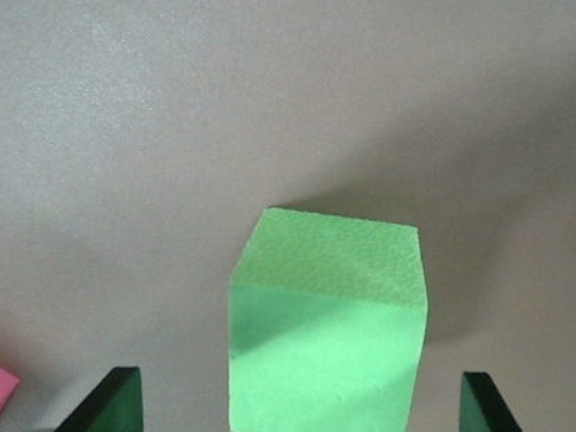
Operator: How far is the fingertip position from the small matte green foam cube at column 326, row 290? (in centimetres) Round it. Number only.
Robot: 3
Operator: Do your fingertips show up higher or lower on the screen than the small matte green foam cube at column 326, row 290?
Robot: lower
